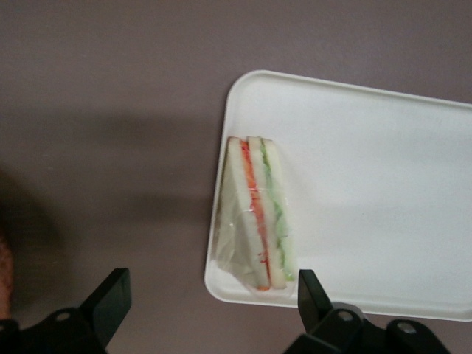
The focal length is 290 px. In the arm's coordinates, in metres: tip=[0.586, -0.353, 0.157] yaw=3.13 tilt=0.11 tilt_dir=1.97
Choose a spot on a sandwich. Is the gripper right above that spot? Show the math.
Sandwich: at (258, 214)
Going straight down, the gripper lands at: (219, 192)
Offset right in the picture: about 0.035 m
Offset up in the picture: about -0.003 m
Picture right, in the arm's axes = (cos(yaw), sin(yaw)) = (cos(3.13), sin(3.13)) = (-1.000, 0.012)
Picture up, in the arm's axes = (-sin(yaw), cos(yaw)) = (-0.012, -1.000)
Move = offset right * picture right + offset up * picture up = 0.035 * (-1.000, 0.012) + (-0.003) * (-0.012, -1.000) = (-0.035, 0.003) m
Goal = tip + move = (0.586, -0.353) + (-0.035, 0.003) = (0.551, -0.350) m
Length of the move = sqrt((-0.035)^2 + 0.003^2) = 0.035 m
Lined up (within 0.02 m)? 0.035 >= 0.02, so no
